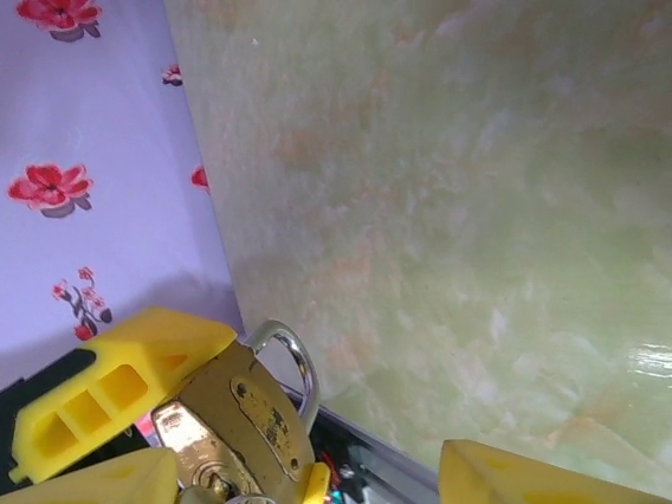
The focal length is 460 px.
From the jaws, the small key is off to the left as seen in the photo.
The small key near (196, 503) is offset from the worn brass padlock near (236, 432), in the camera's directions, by 0.8 cm to the left, 1.4 cm down and 0.7 cm back.
